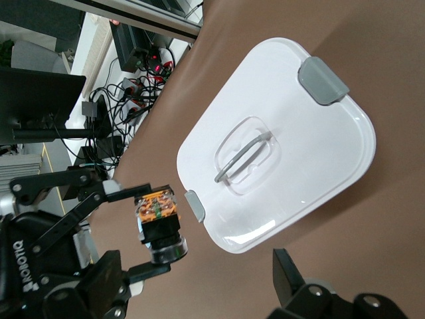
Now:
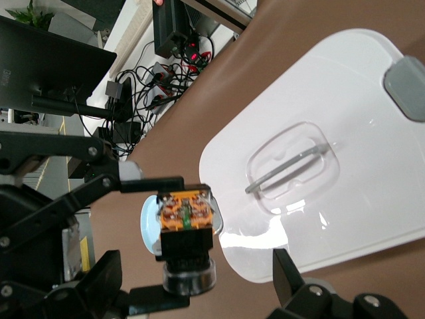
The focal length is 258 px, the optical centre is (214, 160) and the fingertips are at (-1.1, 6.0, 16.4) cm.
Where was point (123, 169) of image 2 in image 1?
[107, 186]
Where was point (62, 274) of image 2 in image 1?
[78, 264]
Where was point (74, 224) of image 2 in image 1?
[80, 230]
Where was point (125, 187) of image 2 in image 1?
[110, 198]
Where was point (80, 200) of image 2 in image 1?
[82, 212]
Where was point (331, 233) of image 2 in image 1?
[283, 201]
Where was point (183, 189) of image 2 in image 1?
[151, 192]
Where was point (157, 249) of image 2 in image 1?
[141, 236]
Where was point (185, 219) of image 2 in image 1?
[157, 211]
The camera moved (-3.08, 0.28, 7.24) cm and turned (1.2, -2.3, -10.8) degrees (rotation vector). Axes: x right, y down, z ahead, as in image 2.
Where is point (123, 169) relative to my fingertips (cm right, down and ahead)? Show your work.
Same point in image 1: (107, 186)
Lens distortion: small
Corrected for the turn = (107, 186) rotated by (-1.2, 2.3, 10.8) degrees = (115, 172)
Disparity in x = 115 - 123 = -8 px, too small to triangulate
Depth ~ 17.6 cm
Right of the camera = (x - centre x) * depth / focal length = (123 - 214) * 17.6 / 258 = -6.2 cm
Down from the camera = (y - centre y) * depth / focal length = (169 - 160) * 17.6 / 258 = 0.6 cm
From the fingertips = (right, down, depth) - fingertips = (-6.2, 0.6, 17.6) - (-1.1, 6.0, 16.4) = (-5.1, -5.4, 1.2) cm
Is that point where the fingertips would close? no
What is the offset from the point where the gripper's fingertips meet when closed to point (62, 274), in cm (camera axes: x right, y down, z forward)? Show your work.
Same point in image 1: (78, 264)
Lens distortion: small
Corrected for the turn = (78, 264) rotated by (-1.2, 2.3, 10.8) degrees = (73, 242)
Disparity in y = 242 - 274 = -32 px
Pixels from centre = 242 - 160 = 82 px
Depth = (focal length * move down - pixels from centre * move ahead) / disparity = (258 * 0.28 - 82 * 7.24) / (-32) = (72.24 - 593.68) / (-32) = -521.44 / (-32) = 16.3 cm
Right of the camera = (x - centre x) * depth / focal length = (62 - 214) * 16.3 / 258 = -9.6 cm
Down from the camera = (y - centre y) * depth / focal length = (274 - 160) * 16.3 / 258 = 7.2 cm
From the fingertips = (right, down, depth) - fingertips = (-9.6, 7.2, 16.3) - (-1.1, 6.0, 16.4) = (-8.5, 1.2, -0.1) cm
Is that point where the fingertips would close? no
